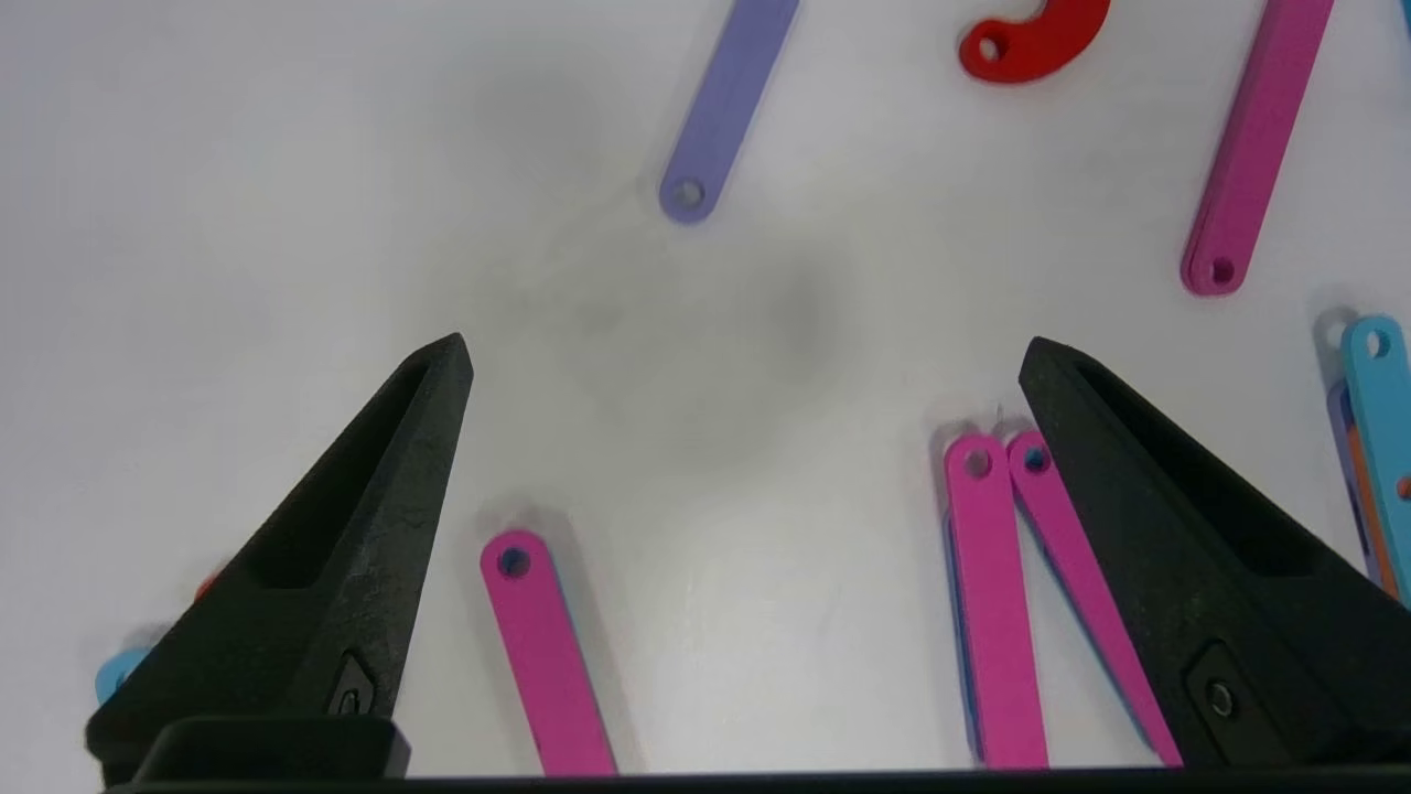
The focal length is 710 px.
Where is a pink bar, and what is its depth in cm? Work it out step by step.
Pixel: (526, 597)
Opposite edges: (511, 668), (577, 647)
Apparent size = √((577 - 511)² + (668 - 647)²) = 69 px
Physical size ≈ 2.0 cm
Depth = focal length · physical size / apparent size = 710 · 2.0 / 69 = 20.6 cm
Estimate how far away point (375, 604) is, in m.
0.081
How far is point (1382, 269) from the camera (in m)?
0.248
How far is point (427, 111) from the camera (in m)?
0.218
